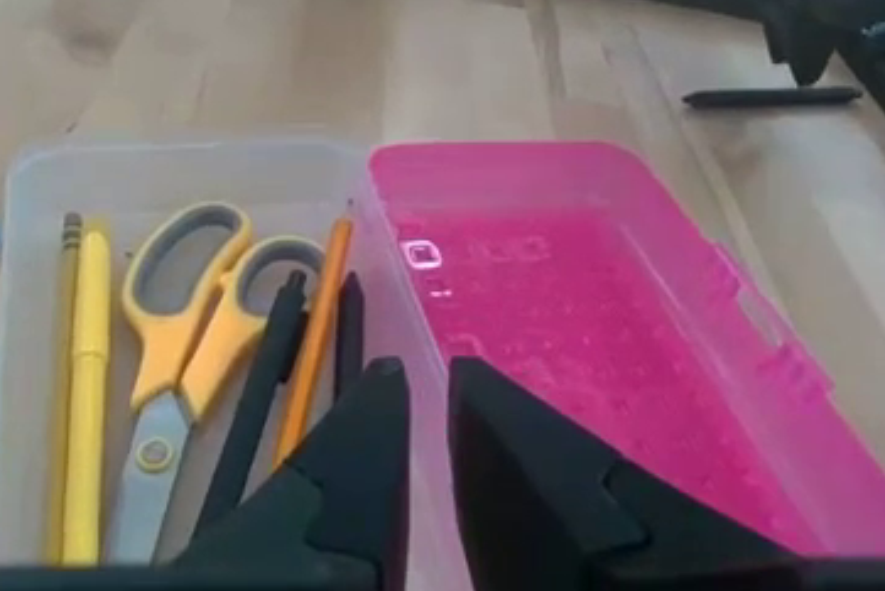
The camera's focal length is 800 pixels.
How far are the tips of the gripper jaws from the yellow pencil @ (84, 378)? Tell me briefly. Answer: 0.171m away.
What lateral correction lines the TCP up with the opened pink lid @ (611, 339)? Tell me briefly. Answer: 0.089m to the right, roughly.
The opened pink lid @ (611, 339) — depth? Tell me briefly. Answer: Close to 0.322m.
